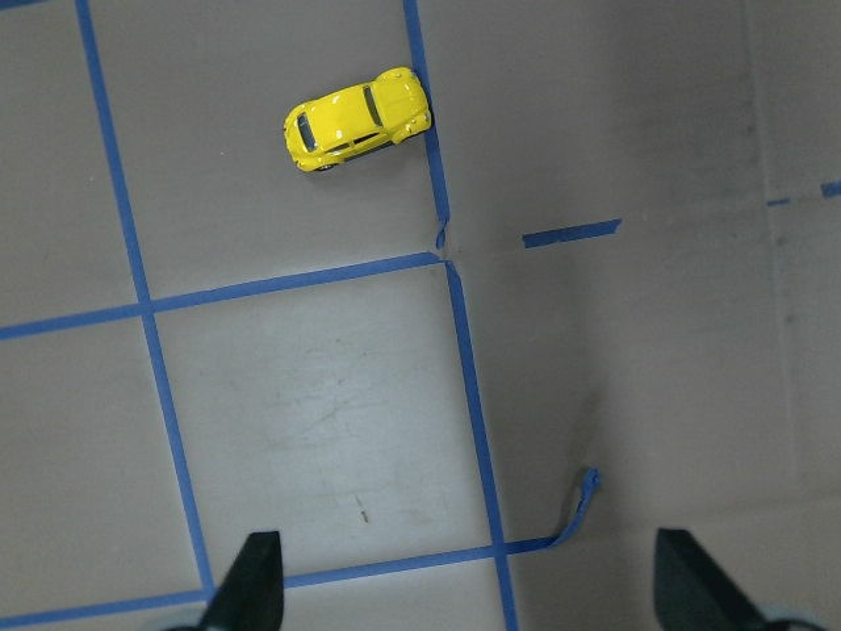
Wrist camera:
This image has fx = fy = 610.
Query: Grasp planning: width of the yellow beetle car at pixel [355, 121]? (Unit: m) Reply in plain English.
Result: The yellow beetle car at pixel [355, 121] has a width of 0.044 m.
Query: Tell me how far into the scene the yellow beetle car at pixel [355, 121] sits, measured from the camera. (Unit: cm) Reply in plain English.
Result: The z-distance from the camera to the yellow beetle car at pixel [355, 121] is 42.3 cm.
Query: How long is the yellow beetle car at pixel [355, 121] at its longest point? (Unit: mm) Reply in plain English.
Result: The true length of the yellow beetle car at pixel [355, 121], not its pixel size, is 104 mm.
